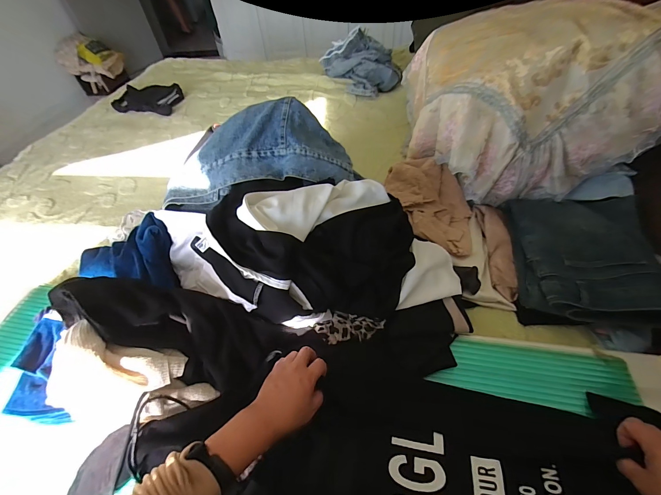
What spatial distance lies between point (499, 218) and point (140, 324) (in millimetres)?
772

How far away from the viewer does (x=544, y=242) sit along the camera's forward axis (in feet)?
2.053

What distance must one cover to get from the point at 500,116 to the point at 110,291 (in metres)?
0.767

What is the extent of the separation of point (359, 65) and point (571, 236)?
1074 millimetres

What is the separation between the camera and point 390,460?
0.440 metres

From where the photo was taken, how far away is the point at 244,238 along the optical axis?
0.466 metres

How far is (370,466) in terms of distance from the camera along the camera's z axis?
43.6cm

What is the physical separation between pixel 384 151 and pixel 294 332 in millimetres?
794

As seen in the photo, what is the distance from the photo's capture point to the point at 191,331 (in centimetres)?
44.1

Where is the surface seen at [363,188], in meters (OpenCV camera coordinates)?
(0.061, -0.111, 0.558)

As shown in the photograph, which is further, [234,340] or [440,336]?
[440,336]

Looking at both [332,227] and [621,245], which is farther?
[621,245]

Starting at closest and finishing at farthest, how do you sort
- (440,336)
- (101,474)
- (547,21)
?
(101,474)
(440,336)
(547,21)

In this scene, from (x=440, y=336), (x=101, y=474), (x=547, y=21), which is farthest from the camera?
(x=547, y=21)

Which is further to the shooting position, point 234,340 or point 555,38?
point 555,38

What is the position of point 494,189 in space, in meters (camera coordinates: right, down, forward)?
(0.389, -0.138, 0.712)

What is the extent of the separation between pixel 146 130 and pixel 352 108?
0.885m

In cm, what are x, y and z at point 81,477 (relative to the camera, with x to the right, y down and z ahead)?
(-33.8, 31.2, 40.7)

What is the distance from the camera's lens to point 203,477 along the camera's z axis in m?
0.306

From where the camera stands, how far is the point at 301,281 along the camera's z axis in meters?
0.479

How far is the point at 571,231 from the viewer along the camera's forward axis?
0.631 m

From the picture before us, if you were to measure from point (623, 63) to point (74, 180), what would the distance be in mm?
1538

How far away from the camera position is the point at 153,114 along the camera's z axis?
1332mm
